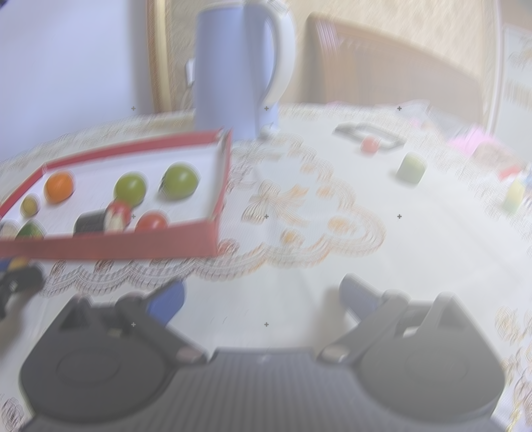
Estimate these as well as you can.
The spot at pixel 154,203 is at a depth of 23.3 centimeters.
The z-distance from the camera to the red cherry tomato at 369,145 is 32.8 centimeters.
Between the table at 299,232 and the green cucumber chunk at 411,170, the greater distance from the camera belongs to the green cucumber chunk.
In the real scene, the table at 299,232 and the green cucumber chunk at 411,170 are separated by 17.5 centimeters, point to point.
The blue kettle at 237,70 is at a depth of 30.6 centimeters.
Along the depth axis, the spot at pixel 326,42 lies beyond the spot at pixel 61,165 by 49.6 centimeters.
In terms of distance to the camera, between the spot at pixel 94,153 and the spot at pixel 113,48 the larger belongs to the spot at pixel 113,48.
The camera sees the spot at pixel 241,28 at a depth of 27.2 centimeters.
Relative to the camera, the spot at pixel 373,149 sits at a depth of 32.8 centimeters.
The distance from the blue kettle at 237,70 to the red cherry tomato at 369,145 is 21.9 centimeters.
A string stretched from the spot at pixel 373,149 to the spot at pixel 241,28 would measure 26.1 centimeters.
